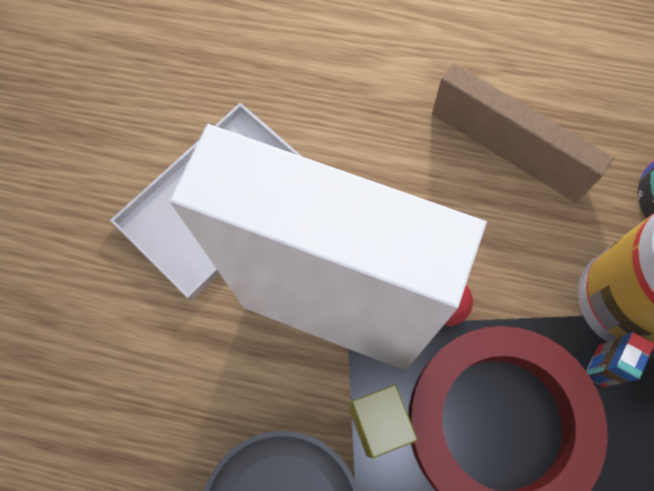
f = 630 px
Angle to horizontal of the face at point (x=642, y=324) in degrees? Approx. 90 deg.
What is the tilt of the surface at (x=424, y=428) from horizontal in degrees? Approx. 0 deg.
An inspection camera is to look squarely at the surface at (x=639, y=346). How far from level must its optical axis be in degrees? Approx. 90 deg.
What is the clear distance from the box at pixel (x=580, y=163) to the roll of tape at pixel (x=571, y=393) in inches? Approx. 4.0 inches.
